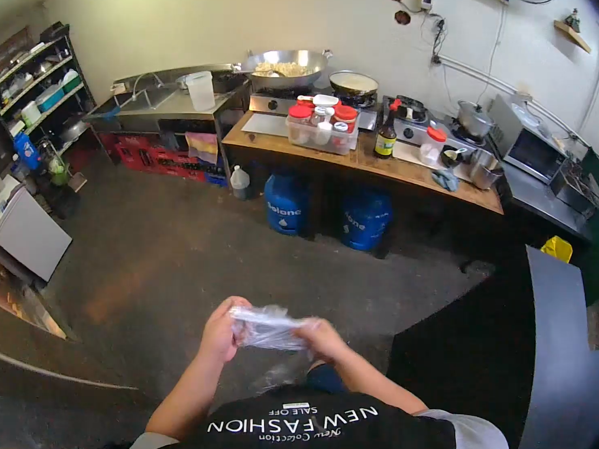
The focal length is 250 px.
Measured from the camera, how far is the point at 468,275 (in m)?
1.199

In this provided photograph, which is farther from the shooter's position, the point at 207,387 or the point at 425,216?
the point at 425,216

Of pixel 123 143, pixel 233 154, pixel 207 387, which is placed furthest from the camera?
pixel 123 143

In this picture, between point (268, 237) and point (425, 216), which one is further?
point (268, 237)

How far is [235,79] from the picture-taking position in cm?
152.1

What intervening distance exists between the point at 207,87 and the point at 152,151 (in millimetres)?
984

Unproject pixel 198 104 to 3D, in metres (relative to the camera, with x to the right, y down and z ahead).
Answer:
(-0.635, -0.776, 1.366)

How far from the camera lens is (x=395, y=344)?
1217 mm

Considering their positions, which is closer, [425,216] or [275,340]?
[275,340]

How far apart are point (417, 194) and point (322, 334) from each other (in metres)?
1.208

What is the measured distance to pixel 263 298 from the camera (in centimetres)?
151.0

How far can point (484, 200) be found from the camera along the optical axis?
3.164 ft

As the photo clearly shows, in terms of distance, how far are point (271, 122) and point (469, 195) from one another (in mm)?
1076

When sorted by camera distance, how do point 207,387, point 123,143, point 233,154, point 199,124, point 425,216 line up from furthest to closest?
point 123,143 → point 233,154 → point 199,124 → point 425,216 → point 207,387

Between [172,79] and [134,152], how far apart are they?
2.701 ft

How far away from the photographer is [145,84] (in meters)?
1.857

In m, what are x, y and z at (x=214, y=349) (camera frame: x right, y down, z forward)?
(-0.135, 0.205, 0.351)

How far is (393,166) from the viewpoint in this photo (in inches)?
42.71

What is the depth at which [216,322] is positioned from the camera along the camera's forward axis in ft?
1.216

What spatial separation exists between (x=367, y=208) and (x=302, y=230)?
45.6 centimetres

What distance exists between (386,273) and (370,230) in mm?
287

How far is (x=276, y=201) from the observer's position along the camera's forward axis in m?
1.618

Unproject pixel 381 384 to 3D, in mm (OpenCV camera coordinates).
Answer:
(152, 285, 360)
